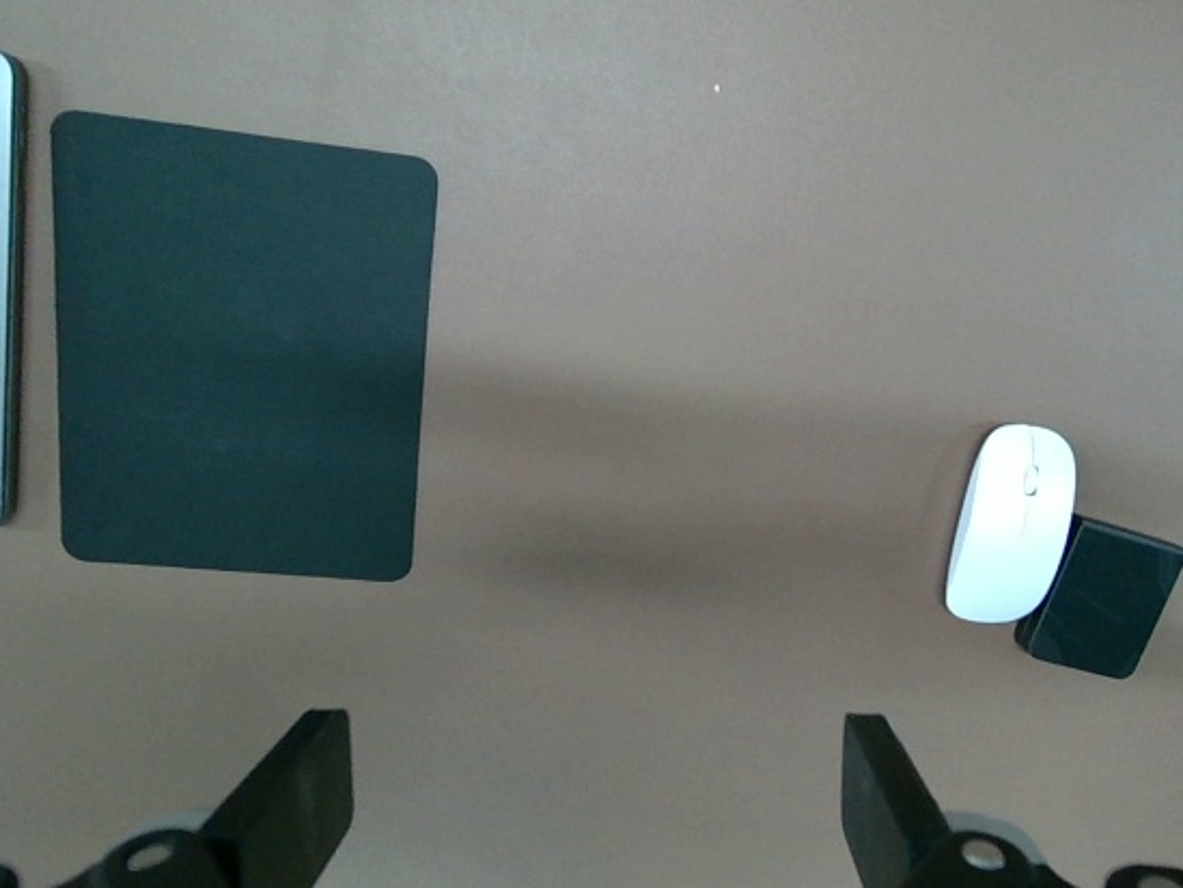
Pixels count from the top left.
Jaw opening for the mouse (metres)? Just the number.
=> 0.058
Determine the length of the mouse. Give it in metres. Just the number.
=> 0.110
What depth would a depth sensor at the camera report for the mouse (metres)? Just the number.
=> 0.435
